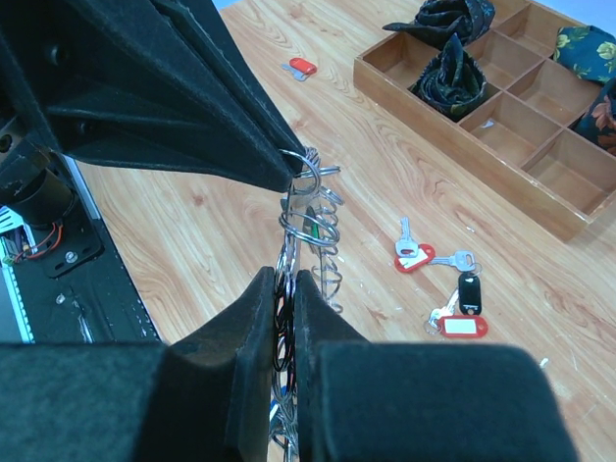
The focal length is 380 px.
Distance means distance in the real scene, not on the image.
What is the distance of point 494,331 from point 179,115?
37.5 centimetres

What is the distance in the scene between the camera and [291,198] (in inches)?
5.57

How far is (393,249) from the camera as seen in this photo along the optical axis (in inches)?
17.08

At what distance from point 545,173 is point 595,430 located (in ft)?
0.905

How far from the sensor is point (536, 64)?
0.485m

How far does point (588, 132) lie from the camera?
0.423 m

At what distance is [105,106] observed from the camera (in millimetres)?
114

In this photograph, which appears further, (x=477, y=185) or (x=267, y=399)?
(x=477, y=185)

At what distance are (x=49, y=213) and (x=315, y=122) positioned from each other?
0.359m

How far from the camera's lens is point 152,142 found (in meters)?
0.134

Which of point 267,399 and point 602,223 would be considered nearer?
point 267,399

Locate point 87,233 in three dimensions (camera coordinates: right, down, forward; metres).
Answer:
(-0.274, 0.004, 0.468)

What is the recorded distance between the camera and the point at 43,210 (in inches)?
17.76

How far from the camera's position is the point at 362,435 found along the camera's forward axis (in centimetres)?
2.9

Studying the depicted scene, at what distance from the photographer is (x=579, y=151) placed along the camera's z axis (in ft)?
1.428

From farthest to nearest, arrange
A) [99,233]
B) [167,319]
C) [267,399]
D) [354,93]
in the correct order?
[354,93] → [99,233] → [167,319] → [267,399]

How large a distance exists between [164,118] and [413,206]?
380mm

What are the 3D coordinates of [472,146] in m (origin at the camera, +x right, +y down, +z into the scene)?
(0.191, -0.098, 0.443)

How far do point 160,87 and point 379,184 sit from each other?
0.388m

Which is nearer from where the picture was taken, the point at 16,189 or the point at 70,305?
the point at 16,189

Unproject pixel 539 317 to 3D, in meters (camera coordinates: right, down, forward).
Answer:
(0.234, 0.087, 0.386)

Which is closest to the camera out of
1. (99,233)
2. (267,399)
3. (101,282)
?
(267,399)

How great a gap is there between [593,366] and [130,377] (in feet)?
1.479
